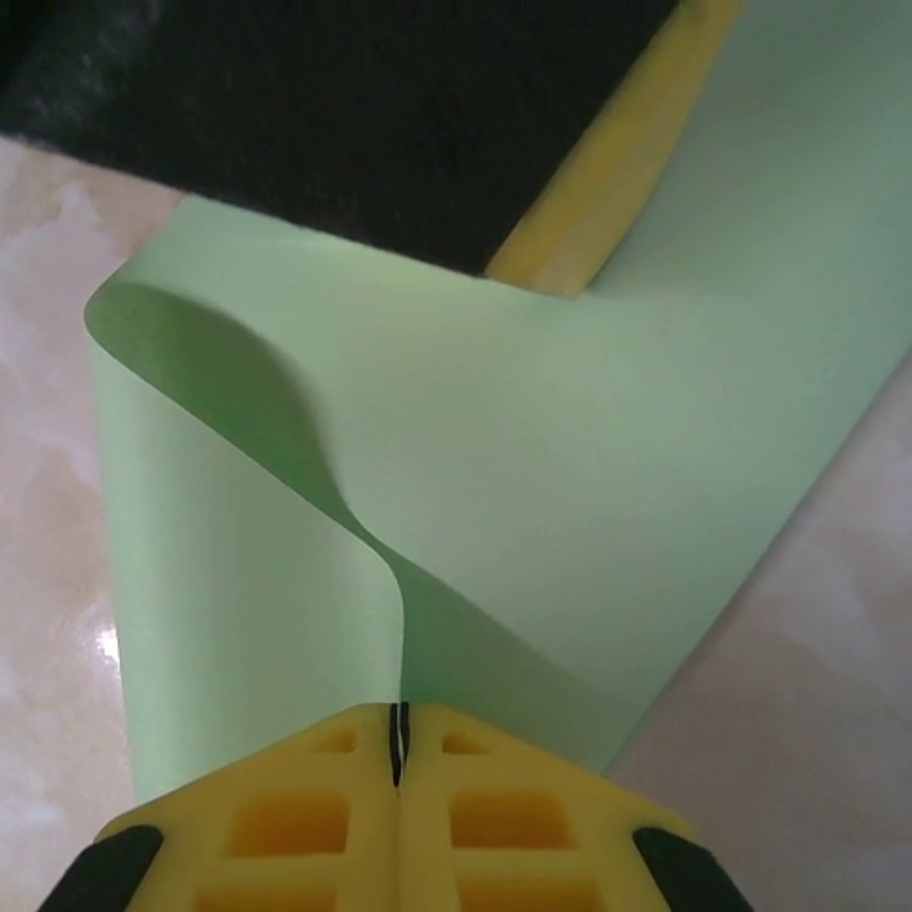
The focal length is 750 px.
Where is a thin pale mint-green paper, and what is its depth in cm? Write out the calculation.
Pixel: (420, 483)
Edges: (103, 439), (897, 361)
Span in pixels = √((897 - 103)² + (439 - 361)²) = 798 px
Real span ≈ 10.9 cm
Distance = focal length · real span / span in pixels = 750 · 10.9 / 798 = 10.2 cm
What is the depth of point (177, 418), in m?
0.110
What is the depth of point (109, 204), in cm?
12.4
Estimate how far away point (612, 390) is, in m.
0.096
